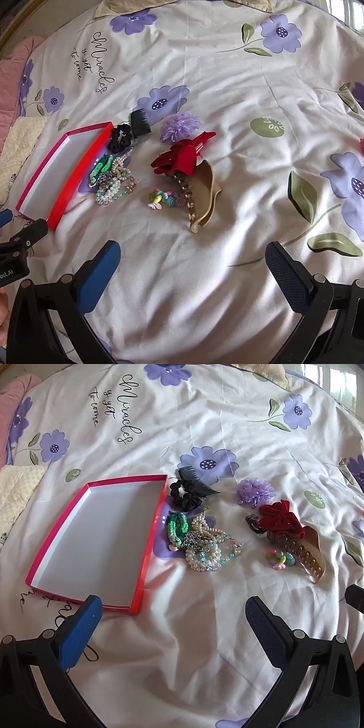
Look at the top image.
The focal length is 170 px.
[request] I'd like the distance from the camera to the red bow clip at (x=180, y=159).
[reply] 216 millimetres
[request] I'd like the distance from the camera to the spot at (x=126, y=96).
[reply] 478 millimetres
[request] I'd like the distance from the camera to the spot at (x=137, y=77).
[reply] 478 millimetres
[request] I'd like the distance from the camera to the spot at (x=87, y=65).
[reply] 447 millimetres
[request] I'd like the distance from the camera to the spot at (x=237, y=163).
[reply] 251 millimetres
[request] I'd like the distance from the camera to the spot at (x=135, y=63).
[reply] 462 millimetres
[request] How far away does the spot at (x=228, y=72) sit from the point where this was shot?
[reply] 430 millimetres
